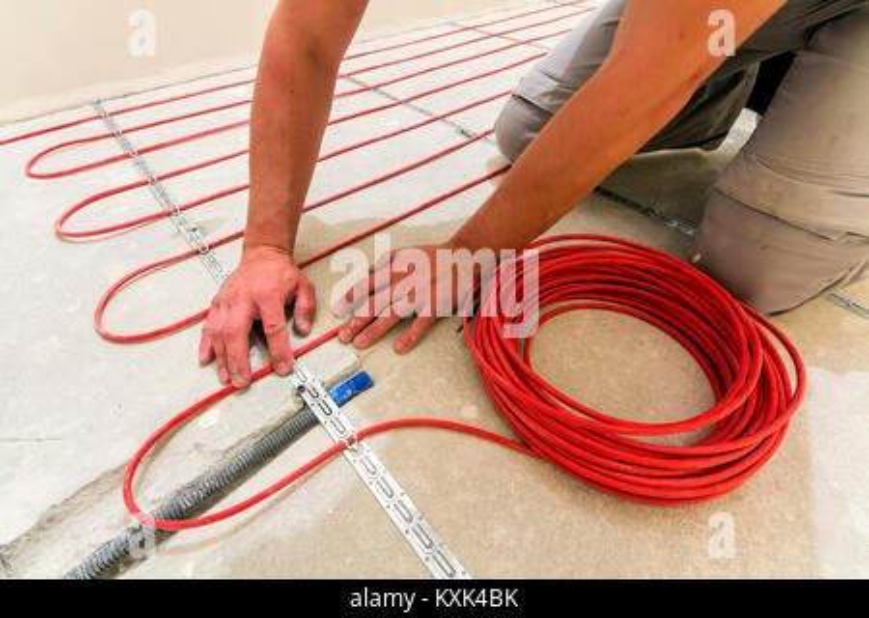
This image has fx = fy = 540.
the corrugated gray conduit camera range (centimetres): 52
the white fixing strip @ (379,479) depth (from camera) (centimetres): 56
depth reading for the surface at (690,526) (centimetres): 54
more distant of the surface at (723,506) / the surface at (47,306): surface at (47,306)
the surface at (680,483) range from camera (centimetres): 53
